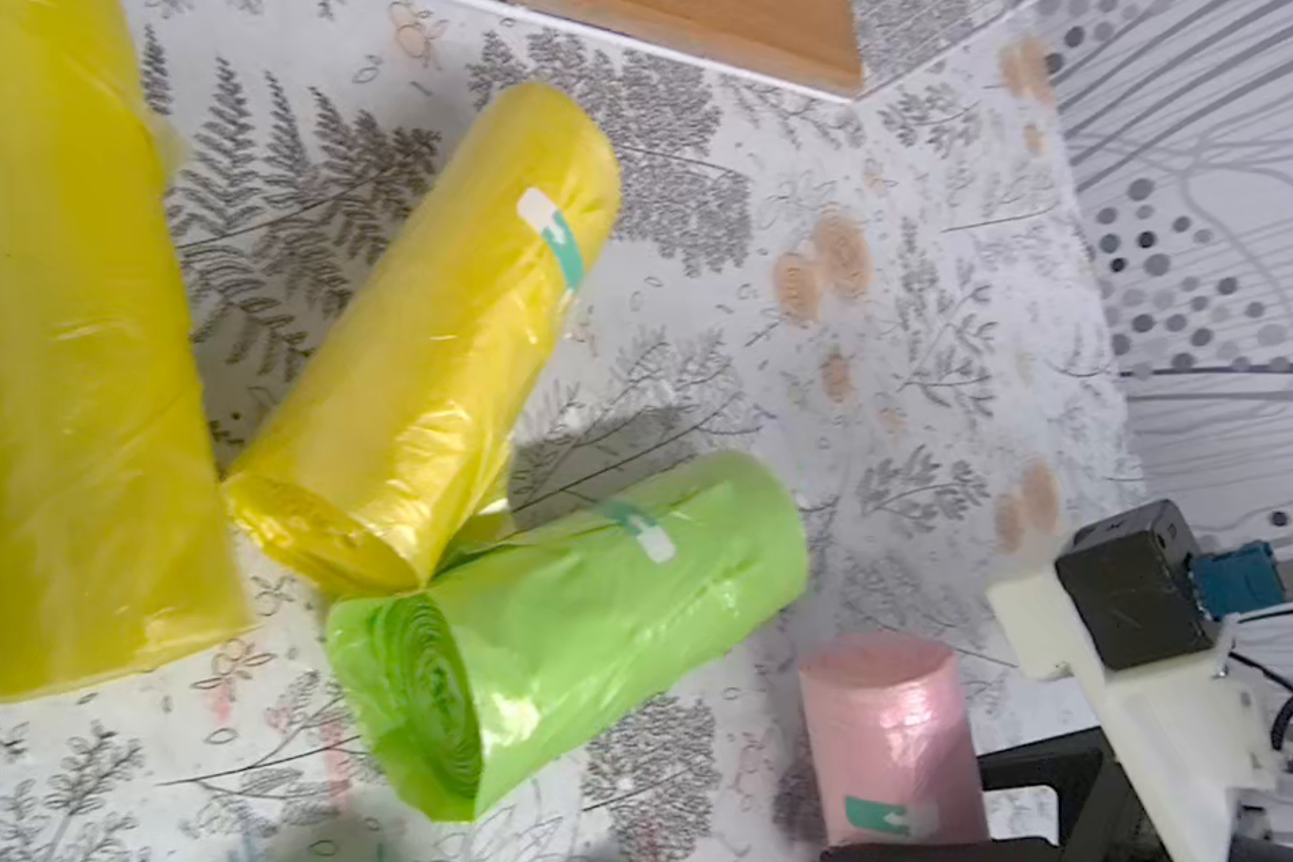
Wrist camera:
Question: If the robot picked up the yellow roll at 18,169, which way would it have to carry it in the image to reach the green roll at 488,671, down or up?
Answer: down

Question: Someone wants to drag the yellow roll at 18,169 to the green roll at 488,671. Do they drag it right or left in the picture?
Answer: right

